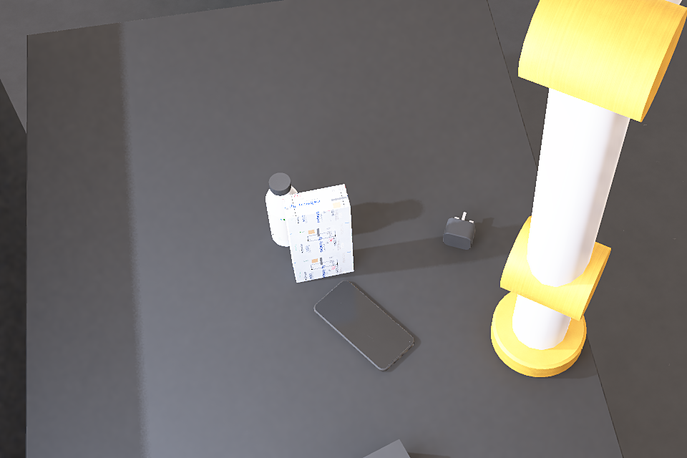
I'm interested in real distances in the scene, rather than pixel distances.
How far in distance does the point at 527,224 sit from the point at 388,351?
0.29 meters

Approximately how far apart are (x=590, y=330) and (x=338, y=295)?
1.00 m

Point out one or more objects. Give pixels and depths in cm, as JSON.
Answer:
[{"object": "plug", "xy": [459, 232], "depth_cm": 155.0}, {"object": "phone", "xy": [364, 325], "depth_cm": 150.7}]

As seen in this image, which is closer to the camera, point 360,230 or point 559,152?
point 559,152

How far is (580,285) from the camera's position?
4.190 feet

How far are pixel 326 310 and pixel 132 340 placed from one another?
0.28 metres

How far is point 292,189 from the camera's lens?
59.16 inches

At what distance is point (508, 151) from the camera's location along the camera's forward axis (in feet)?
5.46

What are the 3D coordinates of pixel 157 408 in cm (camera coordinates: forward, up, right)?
(146.3, -24.3, -25.3)

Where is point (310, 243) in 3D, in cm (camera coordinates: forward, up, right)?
(147.0, -2.0, -4.5)

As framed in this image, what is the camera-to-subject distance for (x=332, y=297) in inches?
60.33

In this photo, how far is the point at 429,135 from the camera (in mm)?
1684

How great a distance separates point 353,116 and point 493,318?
423mm

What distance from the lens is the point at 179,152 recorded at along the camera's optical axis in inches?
66.27

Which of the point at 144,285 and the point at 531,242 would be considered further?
the point at 144,285

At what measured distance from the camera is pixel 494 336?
4.813ft

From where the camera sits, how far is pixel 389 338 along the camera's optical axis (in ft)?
4.91

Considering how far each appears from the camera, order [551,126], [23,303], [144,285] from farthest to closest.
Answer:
[23,303]
[144,285]
[551,126]
